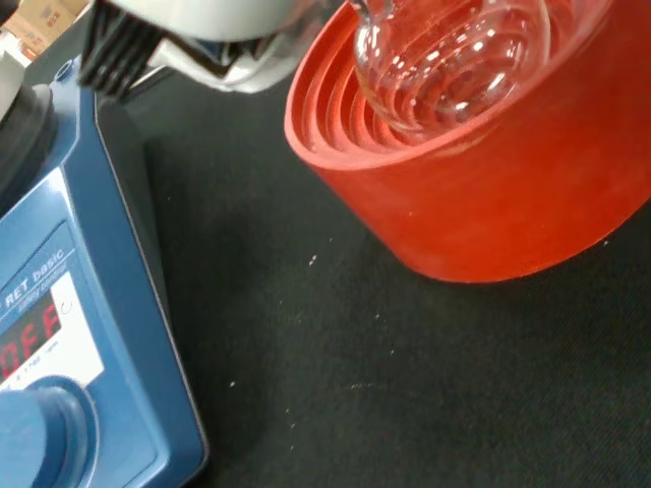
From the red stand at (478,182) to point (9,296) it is 160 millimeters.
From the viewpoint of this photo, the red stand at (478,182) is 133 millimeters away.
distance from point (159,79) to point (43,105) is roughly 149 millimeters
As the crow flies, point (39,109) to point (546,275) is 225 millimeters.
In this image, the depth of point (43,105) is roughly 275 millimeters.
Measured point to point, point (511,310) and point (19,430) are 131 millimeters apart.
